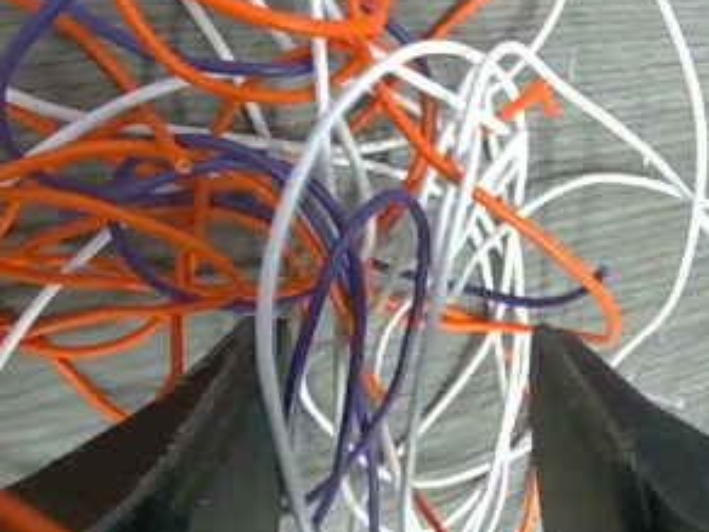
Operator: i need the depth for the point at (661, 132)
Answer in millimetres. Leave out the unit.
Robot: 202
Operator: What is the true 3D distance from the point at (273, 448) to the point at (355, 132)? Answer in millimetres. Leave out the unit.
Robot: 55
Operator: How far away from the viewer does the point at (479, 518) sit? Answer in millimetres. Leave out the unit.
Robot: 215
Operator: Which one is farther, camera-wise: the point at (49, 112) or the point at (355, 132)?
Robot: point at (355, 132)
